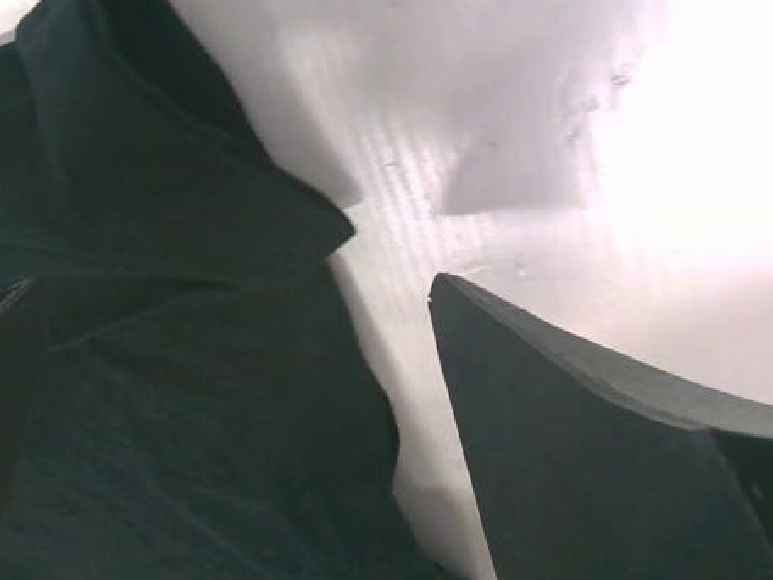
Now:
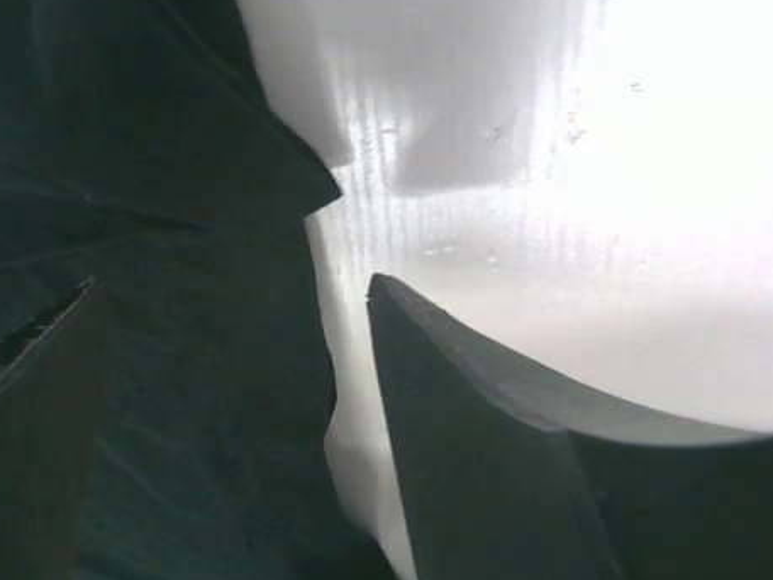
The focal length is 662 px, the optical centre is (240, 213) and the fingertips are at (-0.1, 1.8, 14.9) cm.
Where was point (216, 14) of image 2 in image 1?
[205, 86]
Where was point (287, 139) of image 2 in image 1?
[289, 187]
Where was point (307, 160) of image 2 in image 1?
[314, 203]
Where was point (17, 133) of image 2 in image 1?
[45, 220]
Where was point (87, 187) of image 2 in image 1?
[117, 261]
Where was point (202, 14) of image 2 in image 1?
[192, 88]
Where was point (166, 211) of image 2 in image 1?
[196, 272]
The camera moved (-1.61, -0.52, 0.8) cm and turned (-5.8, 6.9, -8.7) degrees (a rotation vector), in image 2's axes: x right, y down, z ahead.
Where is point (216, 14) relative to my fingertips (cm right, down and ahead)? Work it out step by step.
In image 1: (205, 86)
Lens distortion: small
Without the rotation = (205, 86) rotated by (5.8, -6.9, 8.7) degrees = (148, 3)
Disparity in x = 148 − 216 = -68 px
Pixels from centre = 148 − 240 = -92 px
Depth = (focal length × move right − pixels from centre × move ahead) / disparity = (662 × (-1.61) − (-92) × 0.8) / (-68) = (-1065.82 − (-73.6)) / (-68) = -992.22 / (-68) = 14.6 cm
Right of the camera = (x − centre x) × depth / focal length = (216 − 240) × 14.6 / 662 = -0.5 cm
Down from the camera = (y − centre y) × depth / focal length = (14 − 213) × 14.6 / 662 = -4.4 cm
From the fingertips = (right, down, depth) − fingertips = (-0.5, -4.4, 14.6) − (-0.1, 1.8, 14.9) = (-0.4, -6.2, -0.3) cm
Between the fingers? no
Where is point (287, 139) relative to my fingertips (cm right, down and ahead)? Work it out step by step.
In image 1: (289, 187)
Lens distortion: small
Without the rotation = (289, 187) rotated by (5.8, -6.9, 8.7) degrees = (218, 121)
Disparity in x = 218 − 287 = -69 px
Pixels from centre = 218 − 240 = -22 px
Depth = (focal length × move right − pixels from centre × move ahead) / disparity = (662 × (-1.61) − (-22) × 0.8) / (-69) = (-1065.82 − (-17.6)) / (-69) = -1048.22 / (-69) = 15.2 cm
Right of the camera = (x − centre x) × depth / focal length = (287 − 240) × 15.2 / 662 = 1.1 cm
Down from the camera = (y − centre y) × depth / focal length = (139 − 213) × 15.2 / 662 = -1.7 cm
From the fingertips = (right, down, depth) − fingertips = (1.1, -1.7, 15.2) − (-0.1, 1.8, 14.9) = (1.2, -3.5, 0.3) cm
Between the fingers? no
